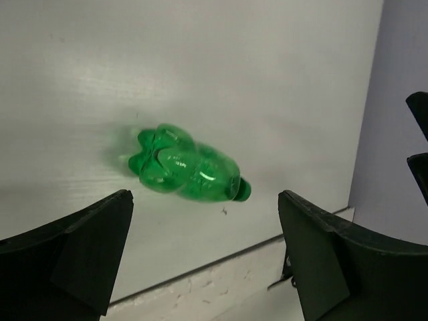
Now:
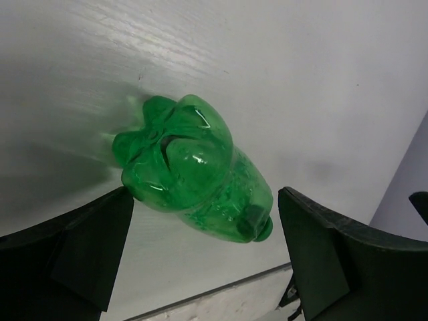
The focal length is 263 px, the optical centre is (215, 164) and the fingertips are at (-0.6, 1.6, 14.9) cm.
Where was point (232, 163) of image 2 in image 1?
[197, 153]
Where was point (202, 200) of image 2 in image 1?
[187, 177]
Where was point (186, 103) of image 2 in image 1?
[161, 128]
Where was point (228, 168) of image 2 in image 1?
[198, 158]
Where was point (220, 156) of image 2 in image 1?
[191, 153]
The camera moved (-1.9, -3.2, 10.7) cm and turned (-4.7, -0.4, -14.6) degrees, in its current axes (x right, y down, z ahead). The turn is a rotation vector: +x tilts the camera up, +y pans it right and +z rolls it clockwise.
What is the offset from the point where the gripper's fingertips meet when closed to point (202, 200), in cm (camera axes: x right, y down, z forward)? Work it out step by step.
In image 1: (187, 177)
Lens distortion: small
Corrected for the turn = (187, 177) rotated by (4.7, 0.4, 14.6) degrees = (189, 148)
Shift in y = 148 - 200 = -52 px
Pixels from centre = 148 - 164 = -16 px
Depth = (focal length * move down - pixels from centre * move ahead) / shift = (263 * (-3.2) - (-16) * 10.7) / (-52) = (-841.6 - (-171.2)) / (-52) = -670.4 / (-52) = 12.9 cm
Right of the camera = (x - centre x) * depth / focal length = (202 - 215) * 12.9 / 263 = -0.6 cm
Down from the camera = (y - centre y) * depth / focal length = (200 - 164) * 12.9 / 263 = 1.8 cm
From the fingertips = (right, down, depth) - fingertips = (-0.6, 1.8, 12.9) - (-0.6, 1.6, 14.9) = (0.0, 0.2, -2.0) cm
Is that point where the fingertips would close? maybe
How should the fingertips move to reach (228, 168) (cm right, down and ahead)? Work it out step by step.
In image 1: (198, 158)
Lens distortion: small
Corrected for the turn = (198, 158) rotated by (4.7, 0.4, 14.6) degrees = (205, 133)
Shift in y = 133 - 168 = -35 px
Pixels from centre = 133 - 164 = -31 px
Depth = (focal length * move down - pixels from centre * move ahead) / shift = (263 * (-3.2) - (-31) * 10.7) / (-35) = (-841.6 - (-331.7)) / (-35) = -509.9 / (-35) = 14.6 cm
Right of the camera = (x - centre x) * depth / focal length = (228 - 215) * 14.6 / 263 = 0.7 cm
Down from the camera = (y - centre y) * depth / focal length = (168 - 164) * 14.6 / 263 = 0.2 cm
From the fingertips = (right, down, depth) - fingertips = (0.7, 0.2, 14.6) - (-0.6, 1.6, 14.9) = (1.3, -1.4, -0.3) cm
Is that point where the fingertips would close? maybe
